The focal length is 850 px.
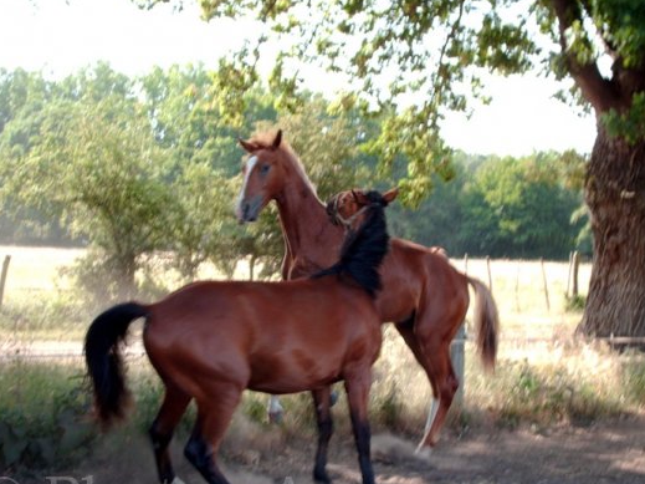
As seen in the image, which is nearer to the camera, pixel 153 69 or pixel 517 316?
pixel 517 316

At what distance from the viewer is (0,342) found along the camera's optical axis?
28.2 feet

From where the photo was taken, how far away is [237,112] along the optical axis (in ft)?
43.2

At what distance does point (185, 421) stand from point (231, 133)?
27.0 metres

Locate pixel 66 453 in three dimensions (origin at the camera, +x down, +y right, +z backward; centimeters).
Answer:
(149, -180, -593)

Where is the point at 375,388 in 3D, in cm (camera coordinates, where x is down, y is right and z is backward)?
(138, 50, -792)

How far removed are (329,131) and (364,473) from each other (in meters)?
12.5

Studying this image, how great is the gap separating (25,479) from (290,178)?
10.2 feet

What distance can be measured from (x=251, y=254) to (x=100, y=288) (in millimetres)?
3245

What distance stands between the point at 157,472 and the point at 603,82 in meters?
8.24

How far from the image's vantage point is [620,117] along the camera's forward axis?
9.71 meters

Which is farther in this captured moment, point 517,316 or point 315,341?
point 517,316

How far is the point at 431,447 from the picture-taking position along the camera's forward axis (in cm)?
706

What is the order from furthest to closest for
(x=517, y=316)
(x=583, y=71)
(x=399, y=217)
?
(x=399, y=217)
(x=517, y=316)
(x=583, y=71)

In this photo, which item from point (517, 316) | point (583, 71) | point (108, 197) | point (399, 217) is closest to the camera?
point (583, 71)

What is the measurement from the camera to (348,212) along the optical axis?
675cm

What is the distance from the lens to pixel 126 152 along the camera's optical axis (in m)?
16.9

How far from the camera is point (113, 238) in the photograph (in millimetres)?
17417

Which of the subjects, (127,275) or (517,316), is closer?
(127,275)

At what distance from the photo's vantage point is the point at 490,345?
26.1 ft

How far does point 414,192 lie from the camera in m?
13.2

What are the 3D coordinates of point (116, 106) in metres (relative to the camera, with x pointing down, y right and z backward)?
(-3.09, -4.71, -19.36)

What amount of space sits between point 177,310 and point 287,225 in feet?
7.59
